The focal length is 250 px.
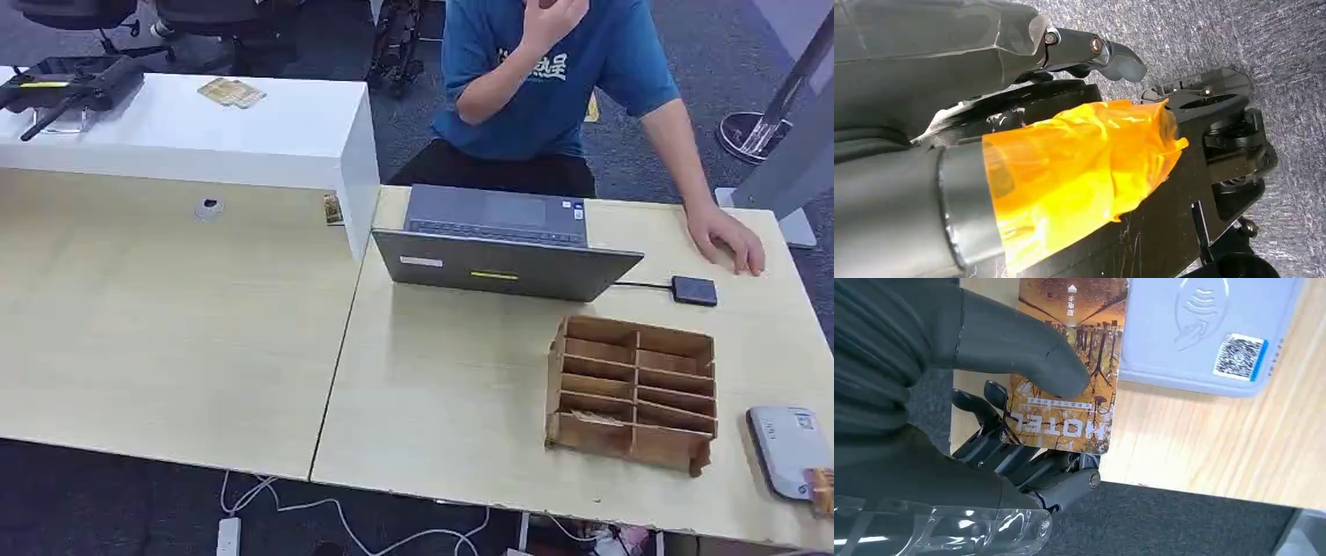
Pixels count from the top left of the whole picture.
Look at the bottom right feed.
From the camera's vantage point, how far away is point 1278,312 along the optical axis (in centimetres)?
13.1

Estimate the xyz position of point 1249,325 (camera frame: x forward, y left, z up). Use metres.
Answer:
(0.131, -0.089, 0.050)

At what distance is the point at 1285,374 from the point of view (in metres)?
0.168

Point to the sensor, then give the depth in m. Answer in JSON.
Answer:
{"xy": [1204, 330], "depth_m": 0.129}

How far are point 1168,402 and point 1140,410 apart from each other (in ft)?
0.064

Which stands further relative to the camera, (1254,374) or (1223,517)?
(1223,517)

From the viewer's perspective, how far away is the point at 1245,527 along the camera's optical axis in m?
1.189

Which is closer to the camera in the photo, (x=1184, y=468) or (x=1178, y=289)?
(x=1178, y=289)

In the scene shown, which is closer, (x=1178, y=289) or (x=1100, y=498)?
(x=1178, y=289)

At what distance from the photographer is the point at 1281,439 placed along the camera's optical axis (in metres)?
0.184

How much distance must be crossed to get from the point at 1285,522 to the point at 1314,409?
139.2cm

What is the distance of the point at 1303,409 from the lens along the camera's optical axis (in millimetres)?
177

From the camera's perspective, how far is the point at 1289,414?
0.178 m

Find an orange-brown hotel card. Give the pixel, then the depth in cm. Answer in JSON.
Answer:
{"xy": [1102, 352], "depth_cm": 13.0}

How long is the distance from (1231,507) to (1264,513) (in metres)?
0.177

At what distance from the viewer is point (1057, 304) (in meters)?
0.125

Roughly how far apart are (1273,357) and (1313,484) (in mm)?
130

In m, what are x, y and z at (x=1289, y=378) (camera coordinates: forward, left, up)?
(0.170, -0.143, 0.027)

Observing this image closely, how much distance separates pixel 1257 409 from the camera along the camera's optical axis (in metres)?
0.175
